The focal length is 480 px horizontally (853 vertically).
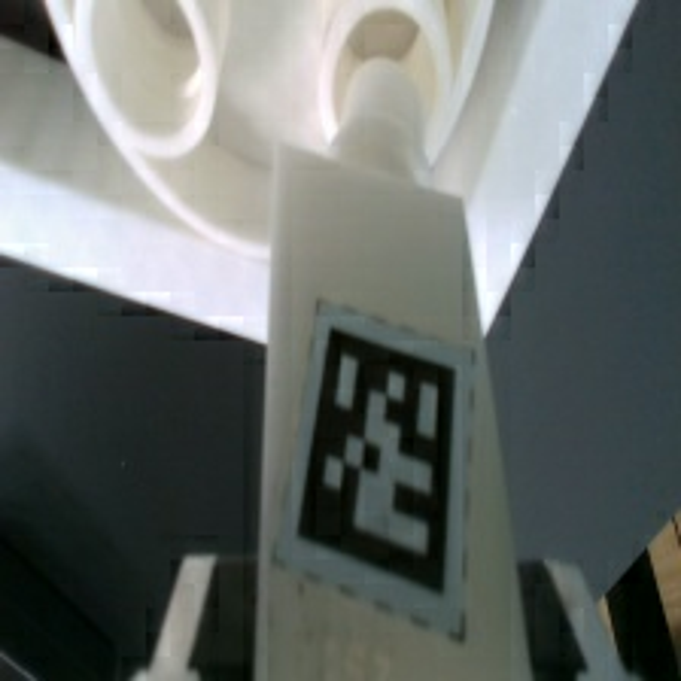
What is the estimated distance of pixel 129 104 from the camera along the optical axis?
4.88 inches

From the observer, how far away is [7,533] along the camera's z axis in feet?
0.869

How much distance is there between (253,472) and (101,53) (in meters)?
0.148

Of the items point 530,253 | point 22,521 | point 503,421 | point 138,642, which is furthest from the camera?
point 138,642

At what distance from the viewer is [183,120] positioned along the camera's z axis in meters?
0.126

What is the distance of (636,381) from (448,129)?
14.4 centimetres

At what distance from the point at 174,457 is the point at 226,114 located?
0.126 m

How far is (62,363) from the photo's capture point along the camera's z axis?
20.7 centimetres

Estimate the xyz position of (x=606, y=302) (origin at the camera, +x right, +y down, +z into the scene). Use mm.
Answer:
(105, -7, 193)

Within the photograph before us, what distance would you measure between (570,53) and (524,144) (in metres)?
0.016

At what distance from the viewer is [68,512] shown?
0.839 feet

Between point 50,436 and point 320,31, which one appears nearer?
point 320,31

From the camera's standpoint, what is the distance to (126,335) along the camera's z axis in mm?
200

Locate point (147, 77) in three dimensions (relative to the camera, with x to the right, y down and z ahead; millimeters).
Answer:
(-53, -39, 130)

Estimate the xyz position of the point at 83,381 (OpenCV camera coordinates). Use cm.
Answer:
(-11.5, 1.1, 21.2)

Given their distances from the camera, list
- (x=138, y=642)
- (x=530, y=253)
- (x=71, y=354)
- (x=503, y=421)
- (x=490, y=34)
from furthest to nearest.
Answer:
(x=138, y=642)
(x=503, y=421)
(x=71, y=354)
(x=530, y=253)
(x=490, y=34)

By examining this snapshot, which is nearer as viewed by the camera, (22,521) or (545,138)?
(545,138)

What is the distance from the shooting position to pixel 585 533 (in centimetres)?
27.0

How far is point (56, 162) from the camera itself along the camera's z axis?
13.4 cm

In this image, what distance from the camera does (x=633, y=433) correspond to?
230 millimetres

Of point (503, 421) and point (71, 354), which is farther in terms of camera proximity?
point (503, 421)

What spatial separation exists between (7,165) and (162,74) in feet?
0.143

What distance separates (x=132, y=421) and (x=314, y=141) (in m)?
0.130
